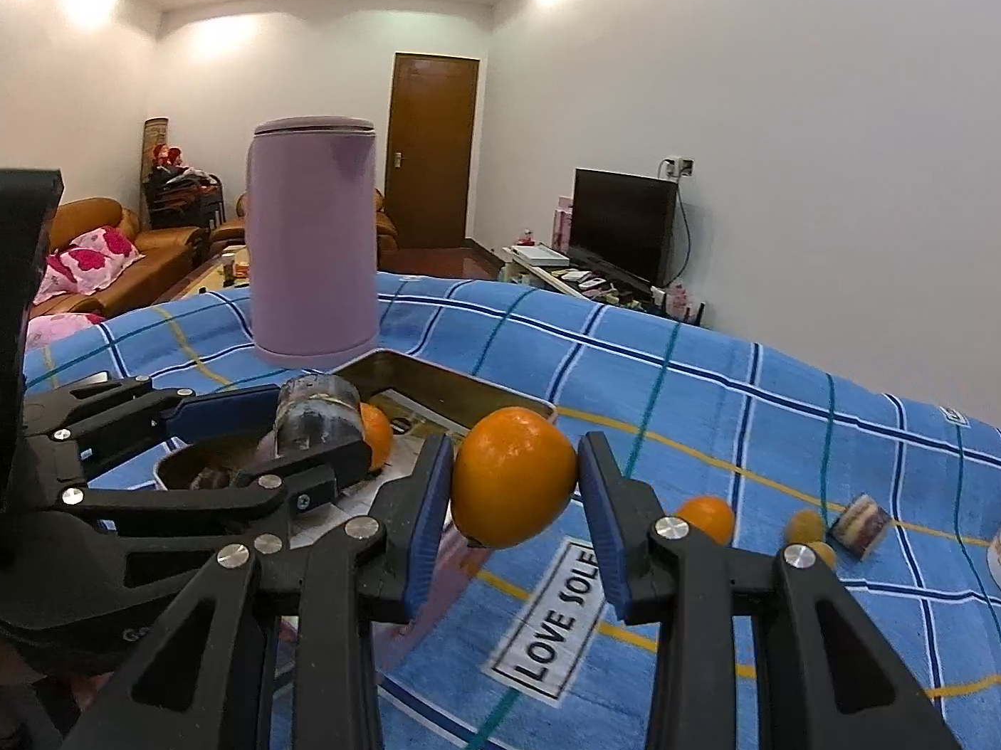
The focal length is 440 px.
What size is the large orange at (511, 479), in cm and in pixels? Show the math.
Actual size ≈ 3.2 cm
Endpoints: (457, 453), (565, 506)
Apparent size = √((565 − 457)² + (506 − 453)²) = 120 px
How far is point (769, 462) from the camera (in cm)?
27.5
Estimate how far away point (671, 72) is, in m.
1.64
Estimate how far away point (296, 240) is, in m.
0.34
